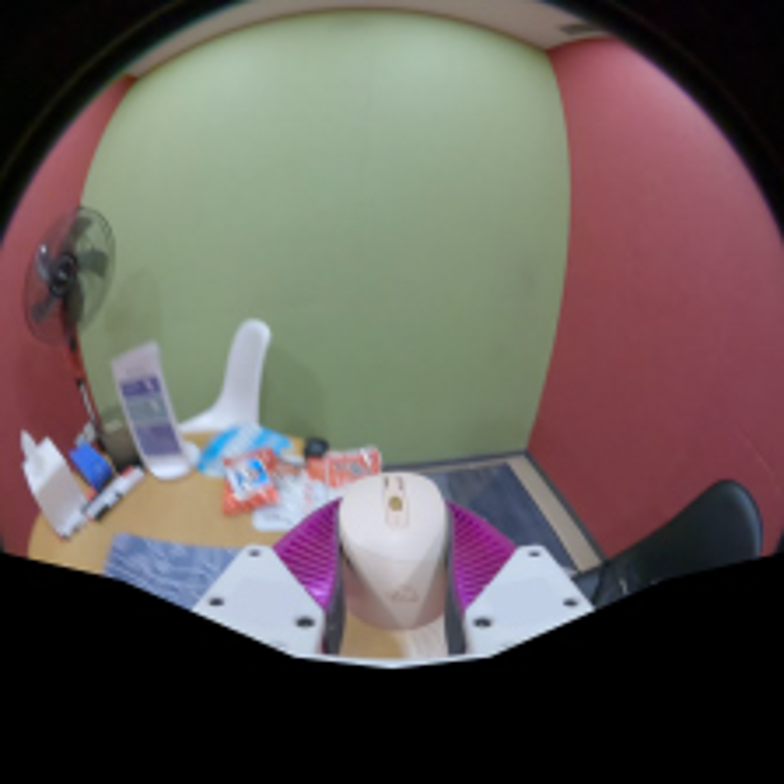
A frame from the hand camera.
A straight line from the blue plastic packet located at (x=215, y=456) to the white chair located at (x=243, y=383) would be 42.2cm long.
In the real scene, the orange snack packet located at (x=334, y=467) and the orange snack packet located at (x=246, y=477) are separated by 13.0cm, point to point.
